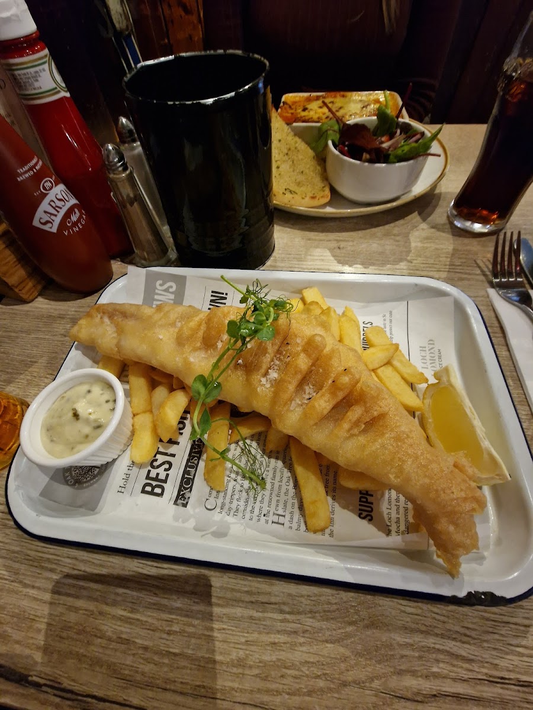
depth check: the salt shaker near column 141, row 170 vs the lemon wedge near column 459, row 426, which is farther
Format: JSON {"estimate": "salt shaker"}
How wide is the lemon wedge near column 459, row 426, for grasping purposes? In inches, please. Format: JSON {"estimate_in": 1.2}
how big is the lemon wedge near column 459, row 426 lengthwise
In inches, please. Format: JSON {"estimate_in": 2.7}
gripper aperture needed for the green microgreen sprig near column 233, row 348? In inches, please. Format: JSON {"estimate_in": 1.8}
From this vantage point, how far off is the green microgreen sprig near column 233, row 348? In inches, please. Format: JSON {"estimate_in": 9.9}
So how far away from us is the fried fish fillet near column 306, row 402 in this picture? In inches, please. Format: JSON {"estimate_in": 9.3}
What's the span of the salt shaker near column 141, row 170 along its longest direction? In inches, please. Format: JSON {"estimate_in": 4.0}
